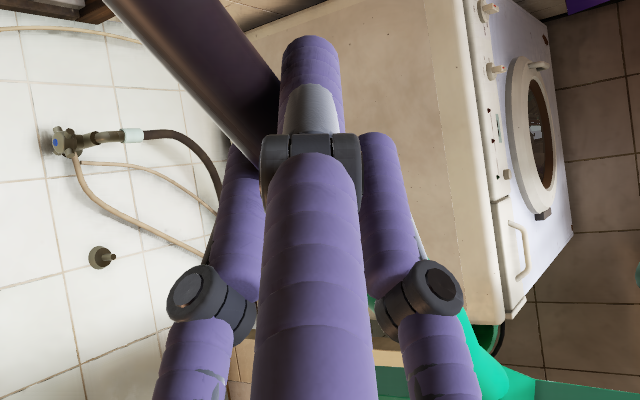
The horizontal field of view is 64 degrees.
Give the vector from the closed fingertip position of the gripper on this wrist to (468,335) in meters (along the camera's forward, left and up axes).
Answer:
(0.056, -0.056, -0.062)

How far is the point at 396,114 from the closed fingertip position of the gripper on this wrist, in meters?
0.77

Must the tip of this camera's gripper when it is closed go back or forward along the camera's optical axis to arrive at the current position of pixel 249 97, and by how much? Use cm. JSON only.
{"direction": "back", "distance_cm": 2.1}

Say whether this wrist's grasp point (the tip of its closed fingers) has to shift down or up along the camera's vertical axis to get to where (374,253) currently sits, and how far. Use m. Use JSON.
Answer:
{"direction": "down", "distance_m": 0.025}

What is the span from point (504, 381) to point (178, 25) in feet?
0.64

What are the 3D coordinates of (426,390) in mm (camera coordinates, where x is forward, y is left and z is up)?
(98, -20, -36)

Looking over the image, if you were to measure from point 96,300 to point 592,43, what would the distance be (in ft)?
4.46

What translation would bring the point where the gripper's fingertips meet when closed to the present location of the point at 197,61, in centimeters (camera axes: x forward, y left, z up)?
(-2.9, 2.3, 1.5)

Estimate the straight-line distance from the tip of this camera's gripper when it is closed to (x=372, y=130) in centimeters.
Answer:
78.4

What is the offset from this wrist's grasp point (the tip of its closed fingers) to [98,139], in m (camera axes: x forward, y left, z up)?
(0.662, 0.340, 0.081)

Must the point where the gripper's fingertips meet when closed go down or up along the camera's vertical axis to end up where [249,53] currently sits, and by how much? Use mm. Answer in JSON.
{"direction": "up", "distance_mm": 18}

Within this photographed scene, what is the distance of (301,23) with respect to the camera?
95.7 cm

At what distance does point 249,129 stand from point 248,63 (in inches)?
0.57

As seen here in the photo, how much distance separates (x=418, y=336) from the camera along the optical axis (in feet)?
0.34

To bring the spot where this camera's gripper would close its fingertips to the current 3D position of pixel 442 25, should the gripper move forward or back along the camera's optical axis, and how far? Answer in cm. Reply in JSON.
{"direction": "forward", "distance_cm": 67.9}

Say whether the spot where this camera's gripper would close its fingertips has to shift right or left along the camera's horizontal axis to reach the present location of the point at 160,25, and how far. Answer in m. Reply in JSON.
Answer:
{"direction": "left", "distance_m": 0.028}

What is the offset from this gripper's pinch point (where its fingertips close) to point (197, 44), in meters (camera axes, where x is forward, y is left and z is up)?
(-0.031, 0.022, 0.018)

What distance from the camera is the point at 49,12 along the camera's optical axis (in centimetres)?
81.1

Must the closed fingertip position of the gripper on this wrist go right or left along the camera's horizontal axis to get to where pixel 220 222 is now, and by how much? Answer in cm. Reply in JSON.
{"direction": "left", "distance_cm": 2.2}

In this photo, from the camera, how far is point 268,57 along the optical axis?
1.01 meters
